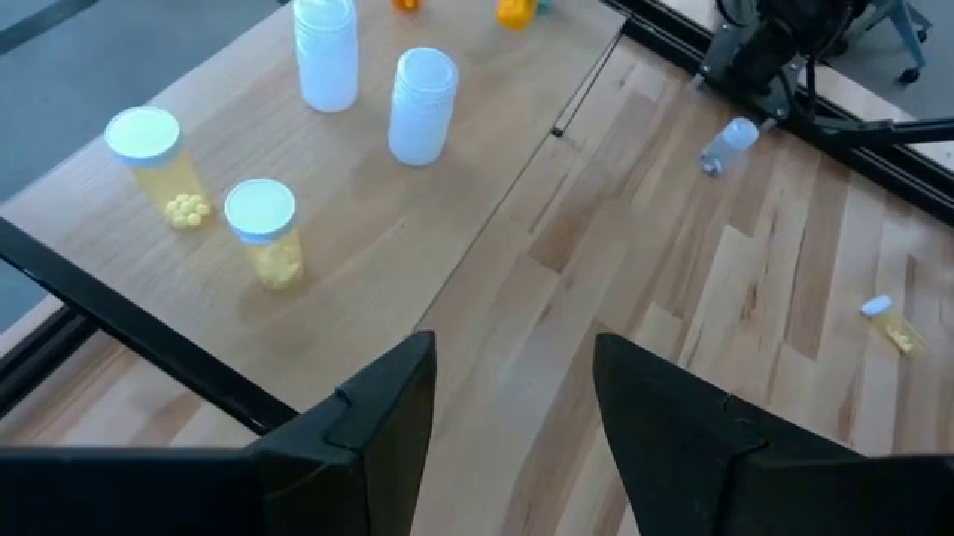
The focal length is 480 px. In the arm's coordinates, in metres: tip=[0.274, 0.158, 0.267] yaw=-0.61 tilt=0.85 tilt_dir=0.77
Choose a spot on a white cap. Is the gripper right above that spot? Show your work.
White cap: at (260, 200)
Where the gripper would land: (414, 472)
Gap right in the image ≈ -0.085 m
Gap up in the image ≈ 0.080 m
Image right, in the arm's axes = (cos(yaw), sin(yaw)) = (cos(-0.61), sin(-0.61)) = (0.820, -0.573)
Image up, in the arm's axes = (-sin(yaw), cos(yaw)) = (0.573, 0.820)
Move = gap right × image right + gap up × image up = -0.085 × (0.820, -0.573) + 0.080 × (0.573, 0.820) = (-0.024, 0.114) m
Goal = tip + move = (0.274, 0.158) + (-0.024, 0.114) = (0.250, 0.272) m
Length of the move = √((-0.024)² + 0.114²) = 0.116 m
Lined up (within 0.02 m)? 0.116 ≥ 0.02, so no
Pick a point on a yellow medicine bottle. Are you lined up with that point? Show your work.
Yellow medicine bottle: at (143, 133)
Where the gripper would land: (414, 472)
Gap right in the image ≈ -0.135 m
Gap up in the image ≈ 0.104 m
Image right, in the arm's axes = (cos(yaw), sin(yaw)) = (cos(-0.61), sin(-0.61)) = (0.820, -0.573)
Image up, in the arm's axes = (-sin(yaw), cos(yaw)) = (0.573, 0.820)
Move = gap right × image right + gap up × image up = -0.135 × (0.820, -0.573) + 0.104 × (0.573, 0.820) = (-0.051, 0.163) m
Goal = tip + move = (0.274, 0.158) + (-0.051, 0.163) = (0.223, 0.321) m
Length of the move = √((-0.051)² + 0.163²) = 0.171 m
Lined up (within 0.02 m)? 0.171 ≥ 0.02, so no
